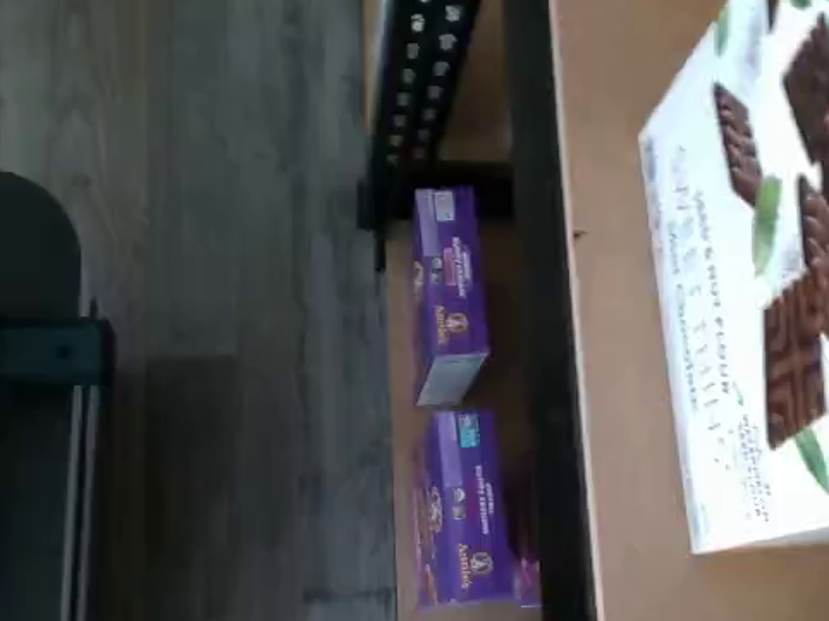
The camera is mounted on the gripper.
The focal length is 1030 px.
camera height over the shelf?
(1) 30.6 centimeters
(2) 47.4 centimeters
(1) 30.6 centimeters
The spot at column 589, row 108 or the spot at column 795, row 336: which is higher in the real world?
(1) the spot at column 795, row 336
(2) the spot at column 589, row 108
(1) the spot at column 795, row 336
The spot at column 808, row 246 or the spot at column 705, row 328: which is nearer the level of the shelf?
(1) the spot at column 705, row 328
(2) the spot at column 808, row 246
(1) the spot at column 705, row 328
